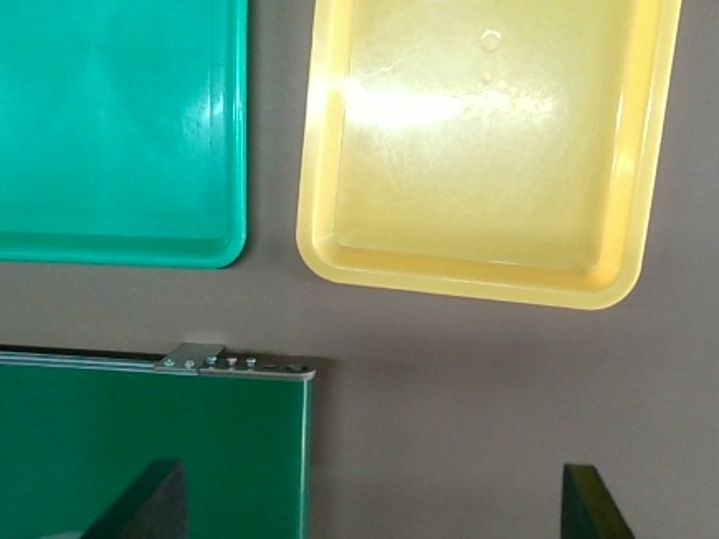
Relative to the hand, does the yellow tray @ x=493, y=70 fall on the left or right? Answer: right
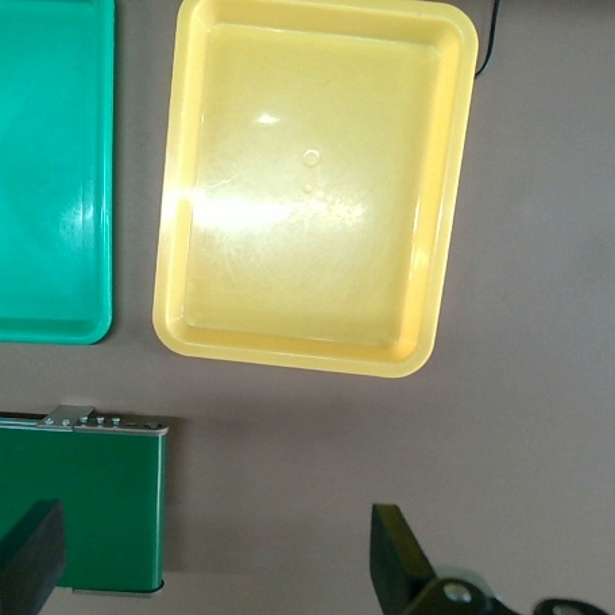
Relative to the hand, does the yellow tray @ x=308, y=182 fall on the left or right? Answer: right
